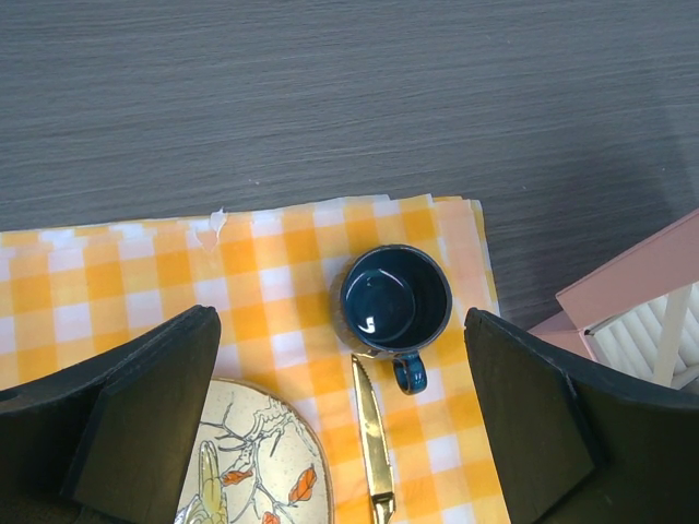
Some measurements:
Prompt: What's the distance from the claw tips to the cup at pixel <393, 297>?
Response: That's about 199 mm.

